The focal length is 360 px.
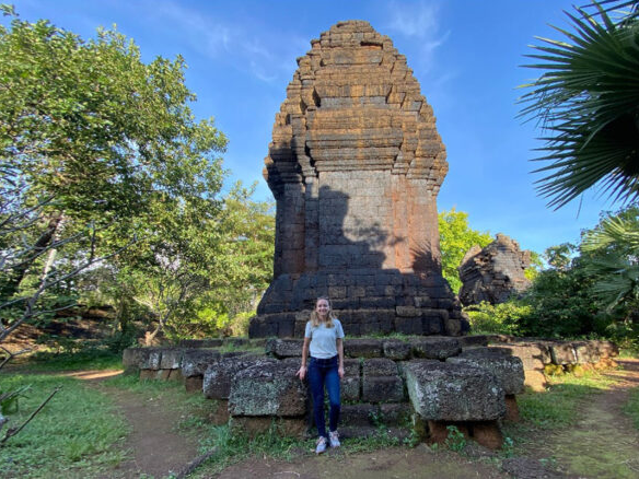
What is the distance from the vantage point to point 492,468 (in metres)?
2.46

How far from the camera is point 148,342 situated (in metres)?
11.9

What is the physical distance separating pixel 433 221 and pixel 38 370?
11.5 metres

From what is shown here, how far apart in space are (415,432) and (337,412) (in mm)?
670

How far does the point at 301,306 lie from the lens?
631 cm

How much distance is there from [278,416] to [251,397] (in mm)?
294

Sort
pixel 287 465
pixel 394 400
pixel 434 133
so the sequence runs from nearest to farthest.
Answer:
1. pixel 287 465
2. pixel 394 400
3. pixel 434 133

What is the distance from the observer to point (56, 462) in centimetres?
306

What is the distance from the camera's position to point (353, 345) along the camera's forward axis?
14.5ft

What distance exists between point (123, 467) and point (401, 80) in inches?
304

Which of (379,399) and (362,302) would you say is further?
(362,302)

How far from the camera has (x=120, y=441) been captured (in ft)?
12.1

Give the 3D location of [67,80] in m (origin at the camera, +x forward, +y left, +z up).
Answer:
(8.89, 5.92, 3.76)

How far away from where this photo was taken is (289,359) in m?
4.21

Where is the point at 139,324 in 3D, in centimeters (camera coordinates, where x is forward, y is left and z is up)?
(1724, 828, -392)

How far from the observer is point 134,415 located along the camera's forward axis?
4.84 meters

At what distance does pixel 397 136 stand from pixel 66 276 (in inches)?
215

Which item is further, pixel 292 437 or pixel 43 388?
pixel 43 388

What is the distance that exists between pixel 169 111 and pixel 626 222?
14.0 m

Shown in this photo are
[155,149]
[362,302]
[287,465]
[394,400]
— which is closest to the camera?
[287,465]

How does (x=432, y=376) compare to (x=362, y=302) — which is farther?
(x=362, y=302)

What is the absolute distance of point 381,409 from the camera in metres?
3.50

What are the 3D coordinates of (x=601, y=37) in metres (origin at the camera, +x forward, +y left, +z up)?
(3.32, -2.73, 1.95)
